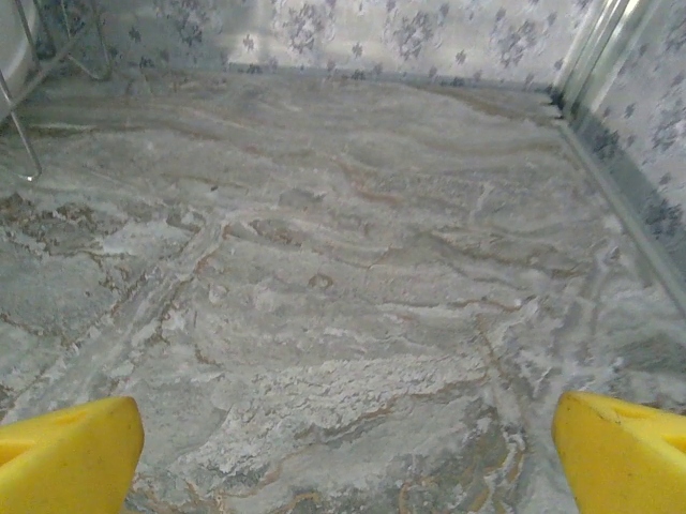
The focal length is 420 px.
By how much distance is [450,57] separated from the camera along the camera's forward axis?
1.514ft

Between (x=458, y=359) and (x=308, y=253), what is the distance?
0.371 ft

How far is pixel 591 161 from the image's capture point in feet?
1.249

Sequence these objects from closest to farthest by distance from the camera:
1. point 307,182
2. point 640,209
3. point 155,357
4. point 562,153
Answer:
point 155,357, point 307,182, point 562,153, point 640,209

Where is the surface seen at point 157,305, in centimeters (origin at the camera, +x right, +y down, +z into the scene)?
(-10.7, 2.8, 23.8)

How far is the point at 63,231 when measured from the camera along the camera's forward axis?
26.8cm

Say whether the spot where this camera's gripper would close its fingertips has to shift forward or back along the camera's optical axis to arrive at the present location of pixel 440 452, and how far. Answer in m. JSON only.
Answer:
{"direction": "forward", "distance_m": 0.106}

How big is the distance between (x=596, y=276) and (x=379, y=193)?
16.1 centimetres

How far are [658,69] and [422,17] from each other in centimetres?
22.9

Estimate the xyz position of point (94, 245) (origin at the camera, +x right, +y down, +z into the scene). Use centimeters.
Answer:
(-15.8, -0.7, 26.3)

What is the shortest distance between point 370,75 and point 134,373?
39.6 centimetres

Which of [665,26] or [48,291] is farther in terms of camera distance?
[665,26]

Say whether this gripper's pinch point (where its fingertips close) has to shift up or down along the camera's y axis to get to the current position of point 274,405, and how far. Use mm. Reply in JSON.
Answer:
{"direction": "down", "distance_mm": 38}

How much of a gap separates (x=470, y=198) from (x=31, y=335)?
29.7 centimetres

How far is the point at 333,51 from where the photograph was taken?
45.1 cm

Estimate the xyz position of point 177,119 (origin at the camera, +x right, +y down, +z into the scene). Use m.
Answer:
(-0.145, -0.120, 0.362)

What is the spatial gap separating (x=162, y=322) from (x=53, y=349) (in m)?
0.054

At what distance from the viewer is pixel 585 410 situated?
0.083m

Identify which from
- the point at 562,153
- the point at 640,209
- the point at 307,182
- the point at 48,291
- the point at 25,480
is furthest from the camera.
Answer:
the point at 640,209

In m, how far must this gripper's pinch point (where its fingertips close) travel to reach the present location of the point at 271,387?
0.129

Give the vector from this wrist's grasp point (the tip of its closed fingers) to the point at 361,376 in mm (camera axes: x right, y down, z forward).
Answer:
(8, 27, 128)

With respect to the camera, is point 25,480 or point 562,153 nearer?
point 25,480

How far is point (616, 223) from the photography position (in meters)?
0.321

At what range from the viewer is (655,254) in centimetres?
31.1

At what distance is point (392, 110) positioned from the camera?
0.401m

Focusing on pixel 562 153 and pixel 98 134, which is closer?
pixel 98 134

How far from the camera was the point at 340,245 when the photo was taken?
0.920ft
